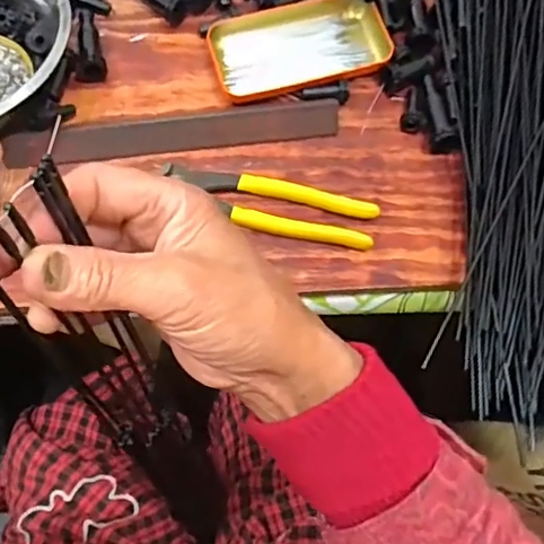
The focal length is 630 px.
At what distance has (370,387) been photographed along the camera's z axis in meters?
0.269

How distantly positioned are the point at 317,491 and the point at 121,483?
322 mm

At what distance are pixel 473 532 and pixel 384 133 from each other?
1.078 ft

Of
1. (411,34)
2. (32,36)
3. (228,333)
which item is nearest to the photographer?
(228,333)

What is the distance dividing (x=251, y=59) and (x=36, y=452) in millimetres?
415

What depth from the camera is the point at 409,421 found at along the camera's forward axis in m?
0.286

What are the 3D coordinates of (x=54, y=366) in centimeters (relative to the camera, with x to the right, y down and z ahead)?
(-40.9, 17.8, 115.0)

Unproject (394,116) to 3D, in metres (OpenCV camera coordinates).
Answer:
(0.099, -0.127, 0.531)

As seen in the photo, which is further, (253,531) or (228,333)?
(253,531)

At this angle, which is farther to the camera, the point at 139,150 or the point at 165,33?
the point at 165,33

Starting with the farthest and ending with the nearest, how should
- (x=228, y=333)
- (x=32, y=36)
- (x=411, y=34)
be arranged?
(x=411, y=34) → (x=32, y=36) → (x=228, y=333)

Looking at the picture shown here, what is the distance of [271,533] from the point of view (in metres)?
0.530

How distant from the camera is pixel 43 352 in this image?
114.8cm

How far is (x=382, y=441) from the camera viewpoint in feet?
0.911

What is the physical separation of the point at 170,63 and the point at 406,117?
0.205m

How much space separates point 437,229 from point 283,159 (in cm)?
13.0

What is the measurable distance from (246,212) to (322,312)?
98 mm

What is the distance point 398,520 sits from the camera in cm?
28.4

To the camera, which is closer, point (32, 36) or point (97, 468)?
point (32, 36)

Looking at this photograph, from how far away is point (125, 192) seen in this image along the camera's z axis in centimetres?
25.1

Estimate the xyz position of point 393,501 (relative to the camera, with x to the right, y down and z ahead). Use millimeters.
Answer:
(52, 101, 283)

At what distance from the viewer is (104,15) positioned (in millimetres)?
553

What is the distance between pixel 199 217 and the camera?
0.854 feet
